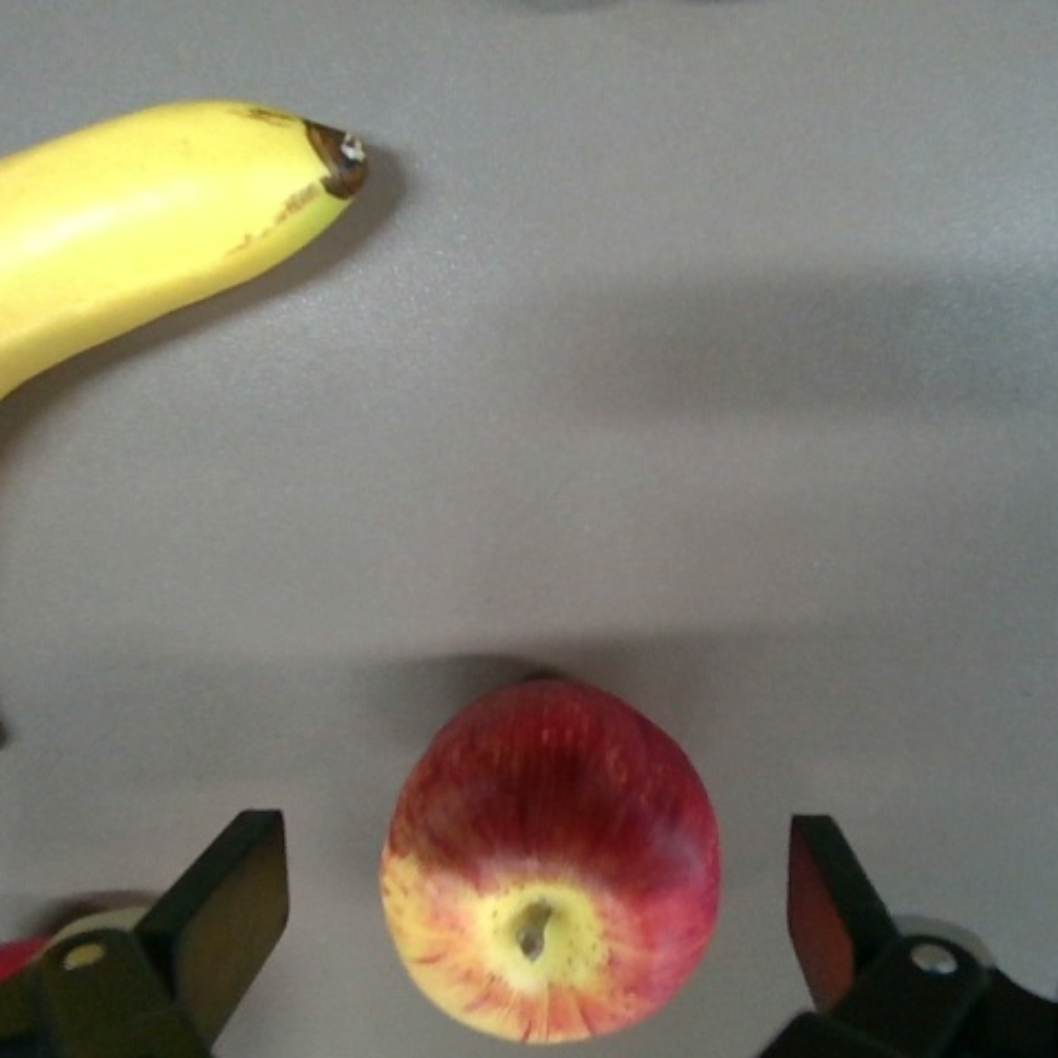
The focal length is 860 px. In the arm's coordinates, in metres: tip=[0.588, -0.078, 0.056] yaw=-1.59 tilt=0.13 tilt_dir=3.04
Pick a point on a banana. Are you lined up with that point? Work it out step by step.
Banana: at (45, 287)
Where the gripper would land: (538, 858)
Offset right in the image ≈ -0.095 m
Offset up in the image ≈ 0.110 m
Image right, in the arm's axes = (cos(yaw), sin(yaw)) = (cos(-1.59), sin(-1.59)) = (-0.019, -1.000)
Image up, in the arm's axes = (-sin(yaw), cos(yaw)) = (1.000, -0.019)
Move = offset right × image right + offset up × image up = -0.095 × (-0.019, -1.000) + 0.110 × (1.000, -0.019) = (0.112, 0.093) m
Target = tip + move = (0.588, -0.078) + (0.112, 0.093) = (0.700, 0.015) m
Length of the move = √(0.112² + 0.093²) = 0.146 m
Lined up (within 0.02 m)? 0.146 ≥ 0.02, so no
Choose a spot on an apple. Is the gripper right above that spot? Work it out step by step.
Apple: at (552, 854)
Where the gripper would land: (538, 858)
Offset right in the image ≈ 0.003 m
Offset up in the image ≈ 0.001 m
Image right, in the arm's axes = (cos(yaw), sin(yaw)) = (cos(-1.59), sin(-1.59)) = (-0.019, -1.000)
Image up, in the arm's axes = (-sin(yaw), cos(yaw)) = (1.000, -0.019)
Move = offset right × image right + offset up × image up = 0.003 × (-0.019, -1.000) + 0.001 × (1.000, -0.019) = (0.001, -0.003) m
Target = tip + move = (0.588, -0.078) + (0.001, -0.003) = (0.589, -0.081) m
Length of the move = √(0.001² + (-0.003)²) = 0.003 m
Lined up (within 0.02 m)? 0.003 < 0.02, so yes
